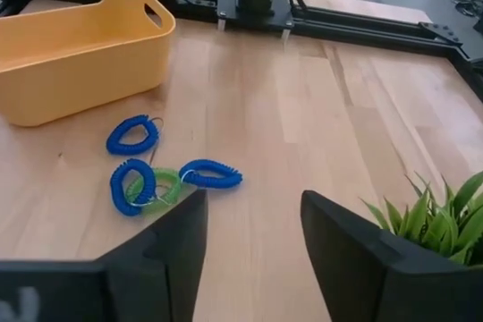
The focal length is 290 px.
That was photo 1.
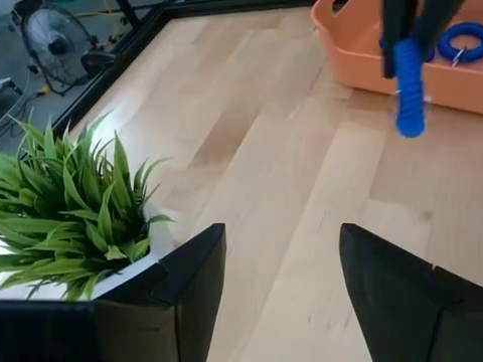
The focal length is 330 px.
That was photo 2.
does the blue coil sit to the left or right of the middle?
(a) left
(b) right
b
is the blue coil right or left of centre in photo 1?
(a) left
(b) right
a
